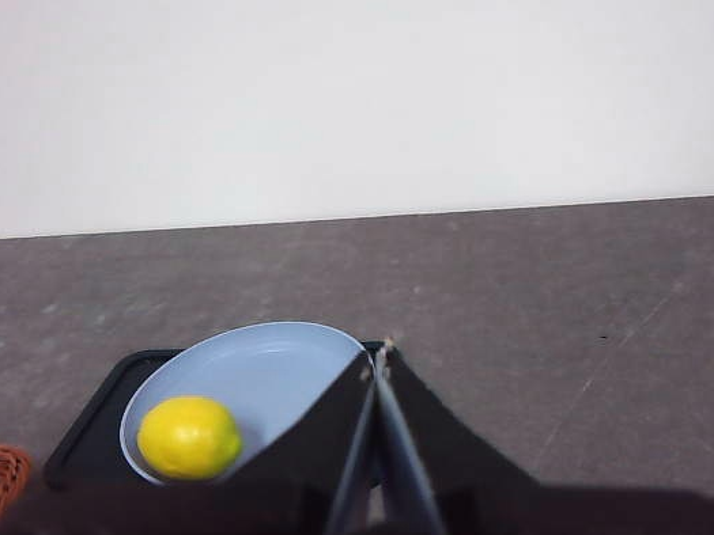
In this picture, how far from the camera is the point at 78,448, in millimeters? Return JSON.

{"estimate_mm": 501}

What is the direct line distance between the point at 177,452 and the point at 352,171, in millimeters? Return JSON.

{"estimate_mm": 463}

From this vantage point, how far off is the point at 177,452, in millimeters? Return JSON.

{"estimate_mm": 421}

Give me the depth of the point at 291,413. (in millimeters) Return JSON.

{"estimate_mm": 499}

